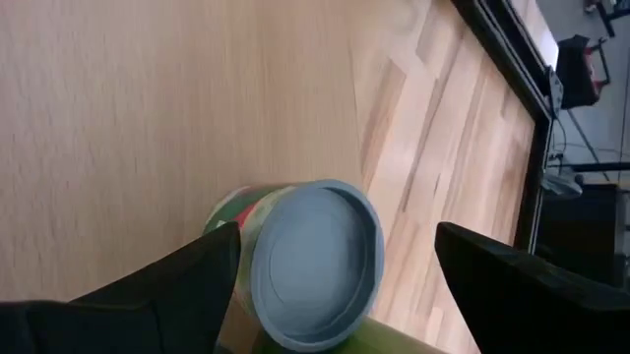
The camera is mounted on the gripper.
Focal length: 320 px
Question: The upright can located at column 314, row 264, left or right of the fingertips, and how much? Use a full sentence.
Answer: The TCP must translate sideways to align with the upright can located at column 314, row 264, by 1.0 centimetres left.

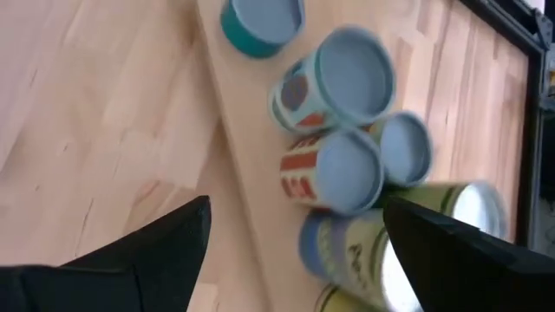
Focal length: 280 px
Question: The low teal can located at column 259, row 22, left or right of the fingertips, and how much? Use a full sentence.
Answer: The TCP must translate sideways to align with the low teal can located at column 259, row 22, by 2.4 centimetres left.

